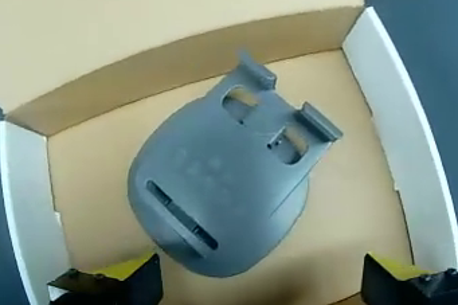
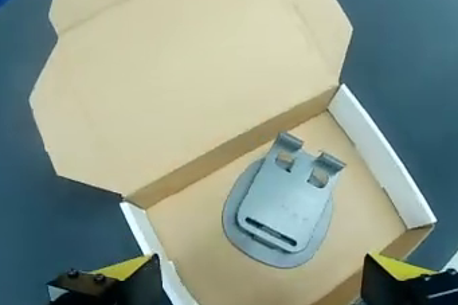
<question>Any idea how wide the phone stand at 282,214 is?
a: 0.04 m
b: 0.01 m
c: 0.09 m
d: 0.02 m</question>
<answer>c</answer>
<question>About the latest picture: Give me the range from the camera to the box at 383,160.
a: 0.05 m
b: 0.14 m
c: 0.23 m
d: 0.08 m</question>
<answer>c</answer>
